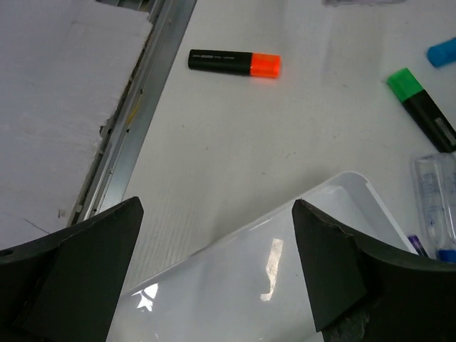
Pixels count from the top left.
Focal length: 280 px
> Sideways adjustment for the white tray near x=238, y=290?
right: 0.6 inches
